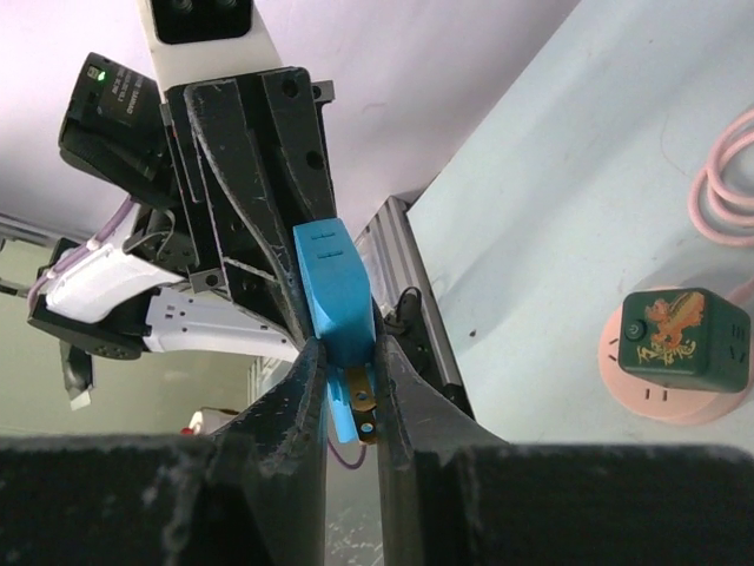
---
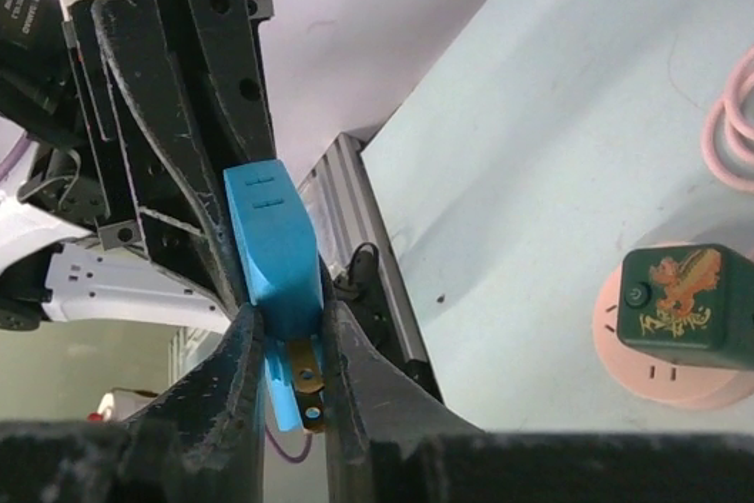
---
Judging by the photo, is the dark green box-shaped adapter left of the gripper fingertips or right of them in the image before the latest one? right
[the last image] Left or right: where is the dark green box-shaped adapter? right
